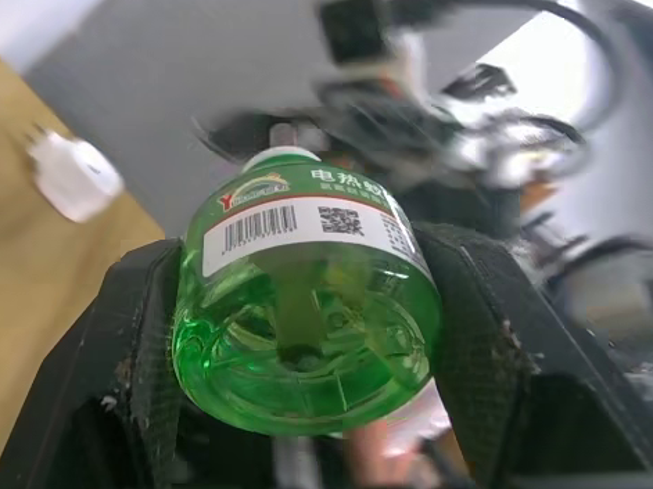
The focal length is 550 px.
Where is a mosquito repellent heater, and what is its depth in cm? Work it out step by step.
Location: (75, 175)
Endpoints: (35, 137), (105, 208)
Apparent span = sqrt((105 - 35)^2 + (208 - 137)^2) = 100 px
Physical span: about 8.6 cm
Distance = focal length * physical span / apparent span = 550 * 8.6 / 100 = 47.3 cm
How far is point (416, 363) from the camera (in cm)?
8.7
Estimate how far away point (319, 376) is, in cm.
8.9
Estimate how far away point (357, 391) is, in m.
0.09
